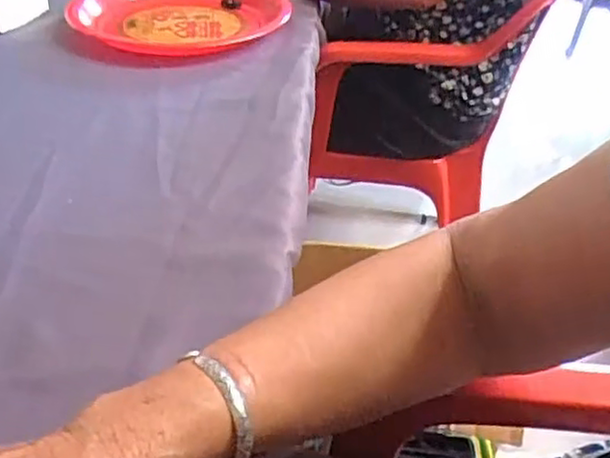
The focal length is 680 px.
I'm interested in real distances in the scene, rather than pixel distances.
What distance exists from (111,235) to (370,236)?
102.6cm

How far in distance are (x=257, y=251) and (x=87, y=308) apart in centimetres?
12.0

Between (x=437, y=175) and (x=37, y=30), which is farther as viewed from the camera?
(x=437, y=175)

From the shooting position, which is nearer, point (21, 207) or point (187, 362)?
point (187, 362)

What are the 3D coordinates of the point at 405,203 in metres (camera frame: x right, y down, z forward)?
(0.211, -0.054, 1.458)

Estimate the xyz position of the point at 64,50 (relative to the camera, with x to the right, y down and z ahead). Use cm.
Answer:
(-25.8, -19.2, 71.0)

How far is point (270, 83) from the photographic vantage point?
677mm

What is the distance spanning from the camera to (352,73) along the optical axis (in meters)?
0.88

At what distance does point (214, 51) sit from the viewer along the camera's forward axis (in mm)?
737

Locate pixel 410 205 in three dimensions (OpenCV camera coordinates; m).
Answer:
(0.221, -0.050, 1.461)

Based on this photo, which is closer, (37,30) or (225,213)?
(225,213)

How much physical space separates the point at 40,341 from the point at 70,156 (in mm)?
208

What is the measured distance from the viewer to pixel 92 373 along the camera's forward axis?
0.36m

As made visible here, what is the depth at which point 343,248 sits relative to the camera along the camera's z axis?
99.6 centimetres

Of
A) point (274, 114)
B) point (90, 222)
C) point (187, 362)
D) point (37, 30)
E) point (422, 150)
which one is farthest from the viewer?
point (422, 150)

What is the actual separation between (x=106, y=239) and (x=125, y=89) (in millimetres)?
241

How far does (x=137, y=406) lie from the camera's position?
0.29 m

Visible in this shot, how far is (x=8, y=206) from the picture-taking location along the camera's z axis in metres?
0.48

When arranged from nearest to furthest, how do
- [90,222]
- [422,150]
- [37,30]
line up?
[90,222] < [37,30] < [422,150]

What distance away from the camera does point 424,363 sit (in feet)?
1.13

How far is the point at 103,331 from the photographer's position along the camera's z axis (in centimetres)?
38.7

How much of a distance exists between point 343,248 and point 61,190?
1.812ft
